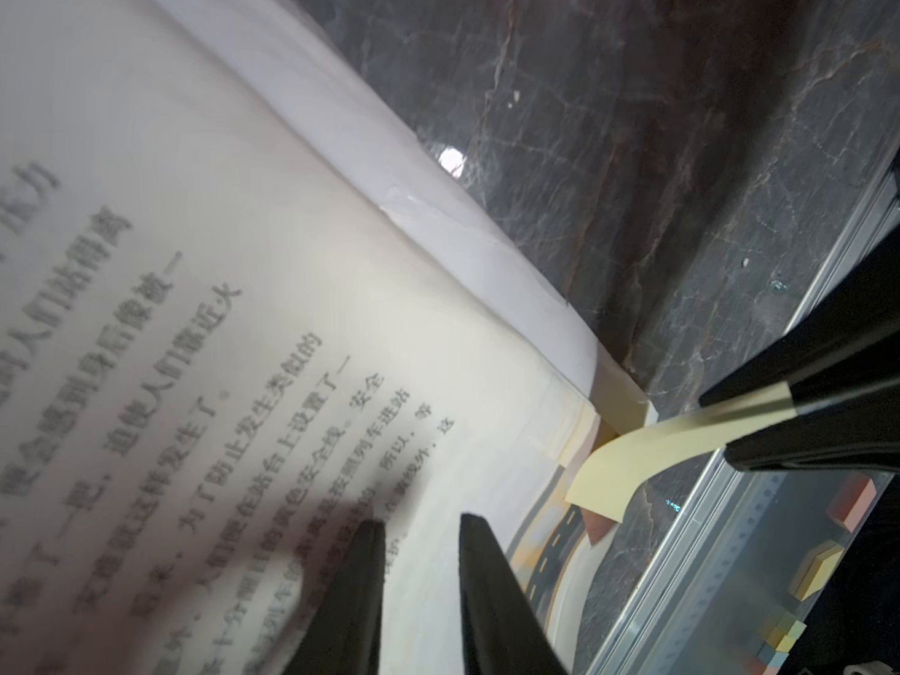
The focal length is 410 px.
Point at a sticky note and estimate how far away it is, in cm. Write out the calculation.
Location: (822, 558)
Opposite edges: (801, 600), (831, 542)
Size in pixels = sqrt((831 - 801)^2 + (600 - 542)^2) = 65 px
Real size: about 7.1 cm
Depth = focal length * real size / size in pixels = 410 * 7.1 / 65 = 44.8 cm
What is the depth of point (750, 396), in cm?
12.5
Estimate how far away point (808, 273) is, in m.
0.218
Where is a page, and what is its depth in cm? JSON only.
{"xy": [163, 369], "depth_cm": 6.7}
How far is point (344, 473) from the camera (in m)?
0.088
